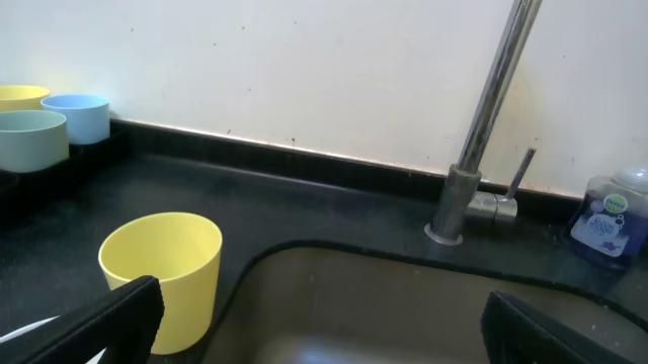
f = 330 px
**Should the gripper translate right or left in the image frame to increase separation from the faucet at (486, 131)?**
left

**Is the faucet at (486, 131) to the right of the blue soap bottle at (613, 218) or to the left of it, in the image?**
left

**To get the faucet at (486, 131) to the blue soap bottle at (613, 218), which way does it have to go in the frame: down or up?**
down

